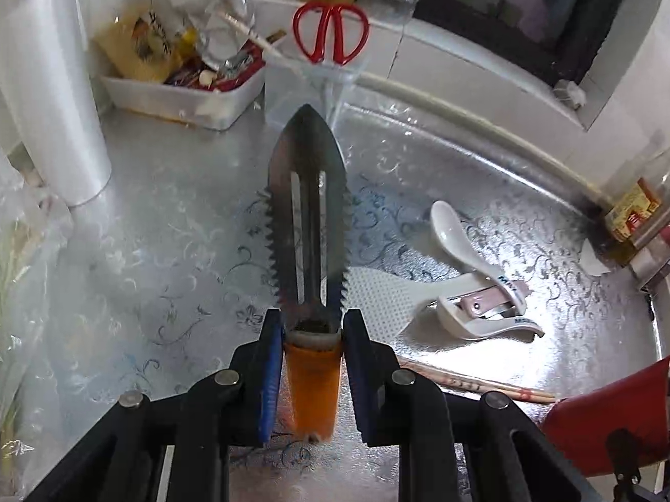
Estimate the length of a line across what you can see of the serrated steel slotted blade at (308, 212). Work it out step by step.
Real size ≈ 6.7 cm
Endpoints: (304, 105), (312, 319)
Size in the image = √((312 − 304)² + (319 − 105)²) = 214 px
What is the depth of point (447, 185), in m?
0.341
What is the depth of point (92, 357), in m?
0.179
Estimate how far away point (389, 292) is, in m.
0.236
